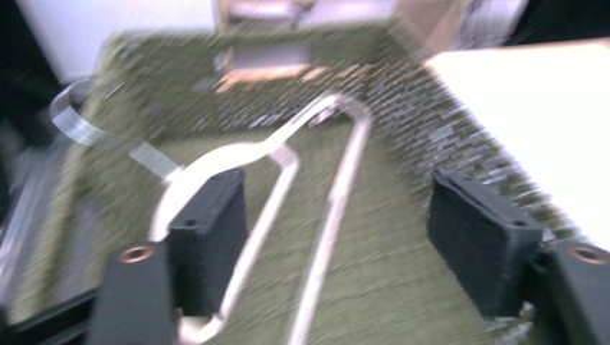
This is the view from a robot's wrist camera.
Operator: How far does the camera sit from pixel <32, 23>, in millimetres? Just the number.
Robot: 1017
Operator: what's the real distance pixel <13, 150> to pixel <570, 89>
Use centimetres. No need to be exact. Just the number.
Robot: 154
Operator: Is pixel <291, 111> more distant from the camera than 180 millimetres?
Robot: Yes
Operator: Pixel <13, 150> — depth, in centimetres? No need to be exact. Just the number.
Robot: 108
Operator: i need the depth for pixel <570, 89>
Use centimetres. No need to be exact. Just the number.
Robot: 47
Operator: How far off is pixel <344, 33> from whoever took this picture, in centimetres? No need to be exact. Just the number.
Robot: 30
